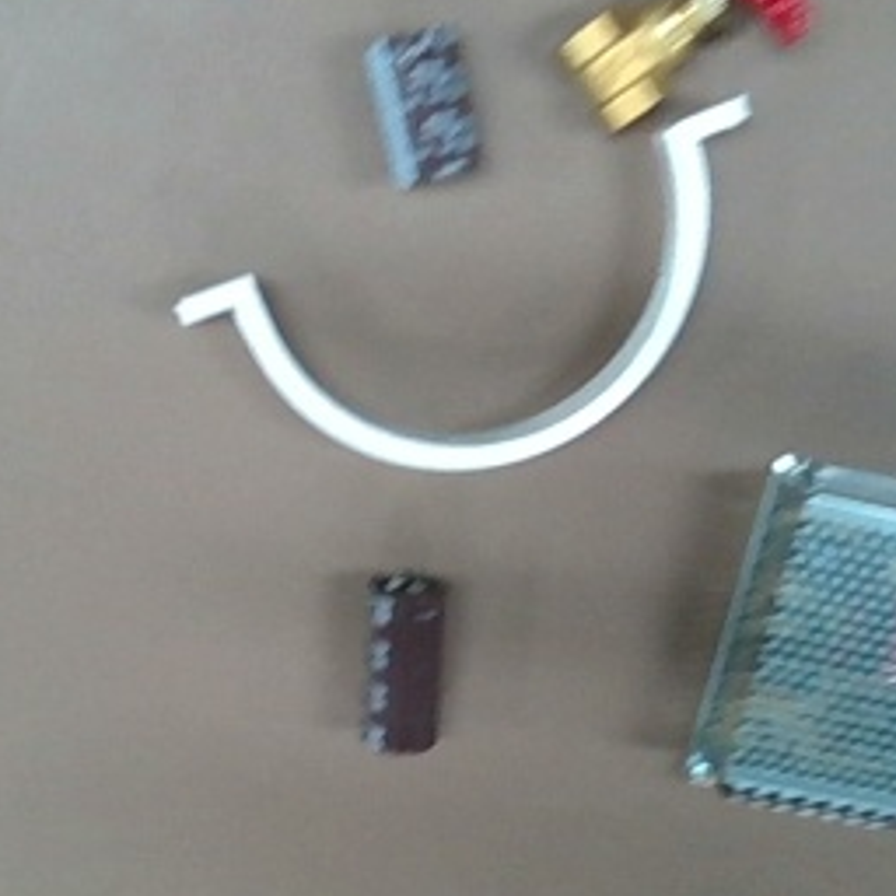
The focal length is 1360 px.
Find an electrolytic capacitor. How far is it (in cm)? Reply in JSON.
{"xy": [404, 596], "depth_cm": 48.7}
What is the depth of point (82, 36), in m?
0.455
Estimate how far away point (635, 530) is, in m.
0.504
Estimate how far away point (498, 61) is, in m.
0.460
